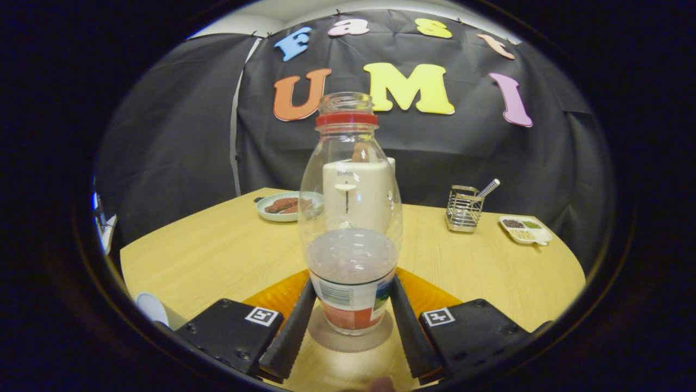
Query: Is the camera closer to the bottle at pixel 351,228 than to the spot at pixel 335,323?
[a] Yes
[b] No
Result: [a] Yes
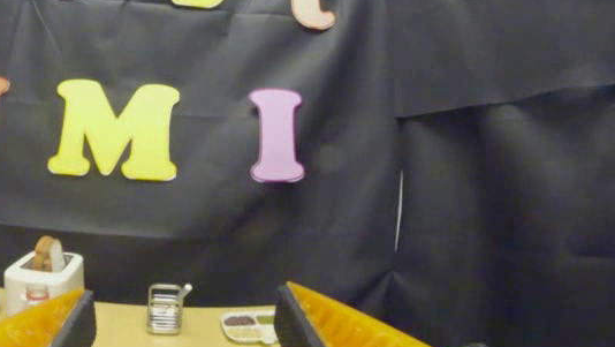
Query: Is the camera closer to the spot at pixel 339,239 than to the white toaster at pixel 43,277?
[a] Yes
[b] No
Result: [b] No
